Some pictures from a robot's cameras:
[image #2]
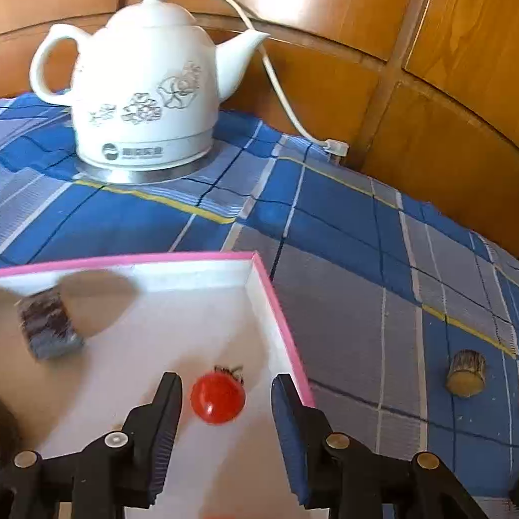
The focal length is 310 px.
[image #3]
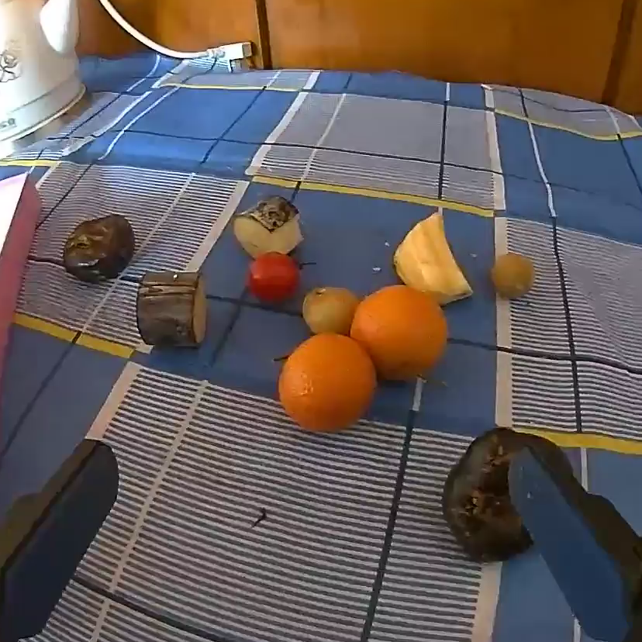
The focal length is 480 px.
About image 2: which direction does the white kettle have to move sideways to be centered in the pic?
Right

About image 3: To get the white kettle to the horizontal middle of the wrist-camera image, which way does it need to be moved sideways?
Right

